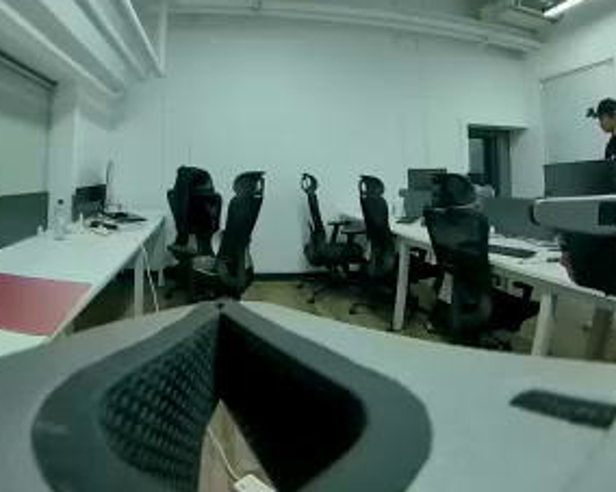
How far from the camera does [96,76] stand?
2.089 m

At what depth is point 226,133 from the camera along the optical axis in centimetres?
308.9

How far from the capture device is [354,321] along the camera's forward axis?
2.788m

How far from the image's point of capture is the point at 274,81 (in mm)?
3117

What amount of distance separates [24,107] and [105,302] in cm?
175.8

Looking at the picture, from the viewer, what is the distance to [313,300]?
3.154 metres

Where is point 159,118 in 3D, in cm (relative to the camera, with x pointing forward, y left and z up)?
(284.9, 145.6, 123.9)

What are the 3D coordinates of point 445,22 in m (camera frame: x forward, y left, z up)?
(3.193, -1.724, 2.366)

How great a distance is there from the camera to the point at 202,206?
2586 mm

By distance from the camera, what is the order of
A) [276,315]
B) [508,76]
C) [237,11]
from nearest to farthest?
[276,315] → [237,11] → [508,76]

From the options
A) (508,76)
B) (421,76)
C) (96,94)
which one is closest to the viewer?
(96,94)

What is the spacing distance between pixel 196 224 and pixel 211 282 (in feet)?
2.234

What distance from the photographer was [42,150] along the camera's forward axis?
1729 mm

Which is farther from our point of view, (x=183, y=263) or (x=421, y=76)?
(x=421, y=76)

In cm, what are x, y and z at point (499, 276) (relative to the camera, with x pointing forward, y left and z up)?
(184.7, -105.3, -20.5)

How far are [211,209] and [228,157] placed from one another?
80.4 cm

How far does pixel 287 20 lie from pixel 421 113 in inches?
75.19

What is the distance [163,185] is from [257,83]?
1447 millimetres

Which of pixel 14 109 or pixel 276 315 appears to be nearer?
pixel 276 315

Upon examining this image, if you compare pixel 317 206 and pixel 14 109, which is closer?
pixel 14 109

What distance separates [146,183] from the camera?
294.1 cm

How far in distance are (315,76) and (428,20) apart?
1462mm

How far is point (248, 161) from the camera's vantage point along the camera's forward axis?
3.212m
